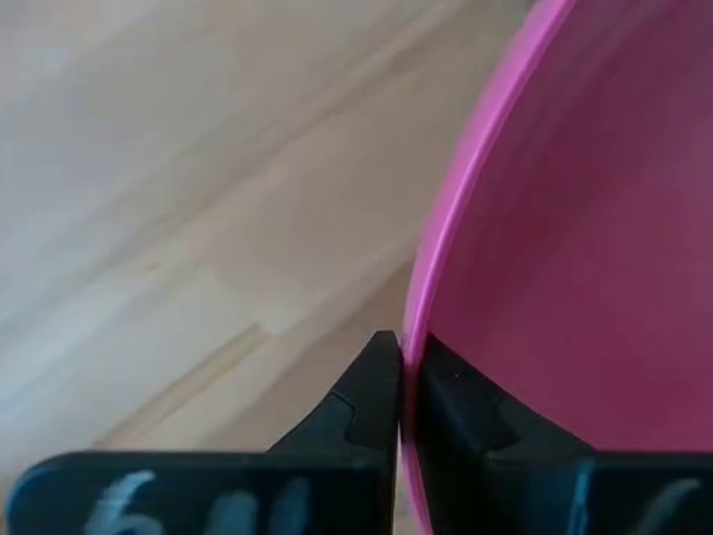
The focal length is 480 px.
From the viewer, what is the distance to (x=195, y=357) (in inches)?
8.43

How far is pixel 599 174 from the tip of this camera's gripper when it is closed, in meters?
0.067

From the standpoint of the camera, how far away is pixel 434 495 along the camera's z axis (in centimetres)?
8.1

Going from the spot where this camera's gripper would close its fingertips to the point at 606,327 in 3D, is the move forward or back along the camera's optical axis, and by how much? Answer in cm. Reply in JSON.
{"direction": "forward", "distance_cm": 2.8}

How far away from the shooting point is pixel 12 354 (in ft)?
0.637

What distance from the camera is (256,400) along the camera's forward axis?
22.7 cm

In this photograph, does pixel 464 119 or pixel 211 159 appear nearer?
pixel 211 159

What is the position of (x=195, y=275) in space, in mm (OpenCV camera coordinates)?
(-68, 4, 205)

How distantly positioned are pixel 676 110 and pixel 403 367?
9.7 centimetres

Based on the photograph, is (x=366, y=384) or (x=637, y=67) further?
(x=637, y=67)

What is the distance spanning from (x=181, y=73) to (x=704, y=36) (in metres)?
0.167

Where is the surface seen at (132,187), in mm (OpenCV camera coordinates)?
(-88, -31, 191)

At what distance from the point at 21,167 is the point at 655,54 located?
20.6 centimetres

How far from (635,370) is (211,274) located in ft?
0.533

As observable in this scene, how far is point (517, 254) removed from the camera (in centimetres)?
11.8

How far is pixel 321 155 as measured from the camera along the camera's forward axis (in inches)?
8.12

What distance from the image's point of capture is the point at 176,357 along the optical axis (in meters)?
0.212

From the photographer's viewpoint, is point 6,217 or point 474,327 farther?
point 6,217

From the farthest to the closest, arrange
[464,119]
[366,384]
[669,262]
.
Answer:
[464,119], [669,262], [366,384]

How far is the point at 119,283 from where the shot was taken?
0.650ft

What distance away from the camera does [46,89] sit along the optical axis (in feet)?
0.574

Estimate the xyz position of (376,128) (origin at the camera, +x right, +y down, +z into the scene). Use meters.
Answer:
(0.009, -0.060, 0.209)

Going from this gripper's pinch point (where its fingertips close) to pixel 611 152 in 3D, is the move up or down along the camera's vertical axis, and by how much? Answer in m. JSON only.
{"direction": "up", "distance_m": 0.049}

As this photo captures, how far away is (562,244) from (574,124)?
0.031 m

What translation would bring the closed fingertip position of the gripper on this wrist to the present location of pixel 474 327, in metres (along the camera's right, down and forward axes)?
(0.017, -0.005, 0.008)

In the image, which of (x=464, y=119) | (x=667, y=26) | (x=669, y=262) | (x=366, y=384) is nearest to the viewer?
(x=366, y=384)

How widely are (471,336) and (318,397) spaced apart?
135 millimetres
